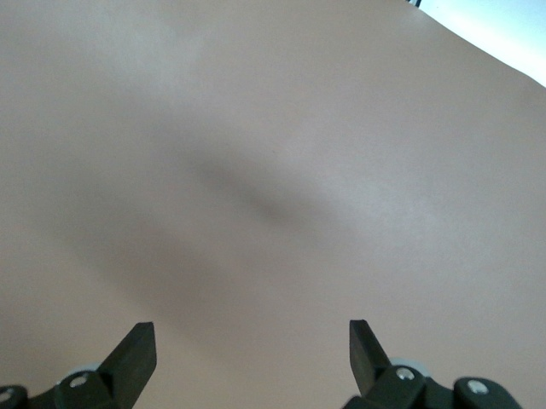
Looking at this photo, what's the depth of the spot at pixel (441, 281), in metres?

approximately 0.487 metres

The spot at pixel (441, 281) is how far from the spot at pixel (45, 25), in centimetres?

approximately 78.8 centimetres

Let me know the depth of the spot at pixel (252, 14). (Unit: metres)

approximately 0.517 metres

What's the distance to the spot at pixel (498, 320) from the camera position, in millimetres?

approximately 476 millimetres

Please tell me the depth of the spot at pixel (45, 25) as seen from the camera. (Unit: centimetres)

approximately 57.9 centimetres

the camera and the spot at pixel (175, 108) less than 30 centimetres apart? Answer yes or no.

no

